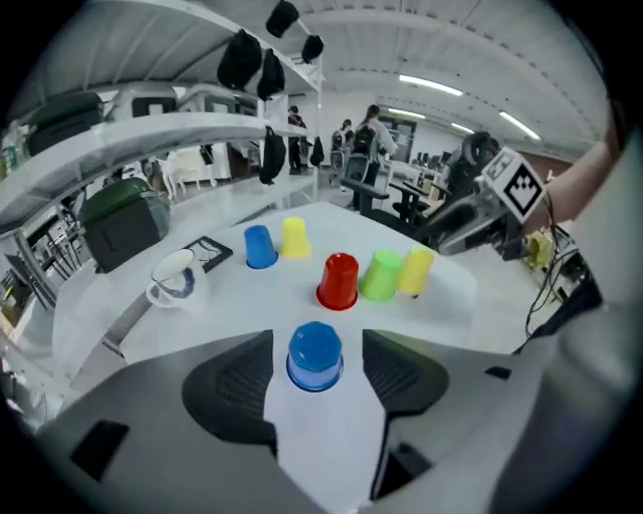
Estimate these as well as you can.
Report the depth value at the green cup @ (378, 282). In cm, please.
24 cm.
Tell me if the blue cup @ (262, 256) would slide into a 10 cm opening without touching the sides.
Yes.
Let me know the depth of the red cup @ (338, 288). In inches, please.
9 in.
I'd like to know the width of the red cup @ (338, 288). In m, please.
0.05 m.
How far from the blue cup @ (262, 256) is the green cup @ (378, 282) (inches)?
9 in.
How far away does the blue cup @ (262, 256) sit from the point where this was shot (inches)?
12 in.
